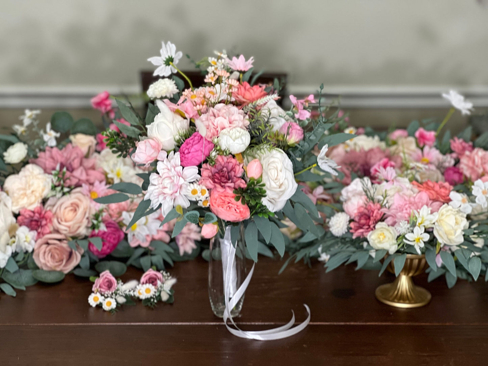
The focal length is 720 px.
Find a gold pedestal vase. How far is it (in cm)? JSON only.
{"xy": [405, 285], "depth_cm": 133.1}
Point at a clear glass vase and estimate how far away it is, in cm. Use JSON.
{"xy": [221, 269], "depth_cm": 127.0}
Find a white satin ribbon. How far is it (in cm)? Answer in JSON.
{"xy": [240, 293], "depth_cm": 126.2}
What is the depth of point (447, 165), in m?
1.558
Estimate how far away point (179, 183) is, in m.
1.113
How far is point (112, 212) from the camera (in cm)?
146.1
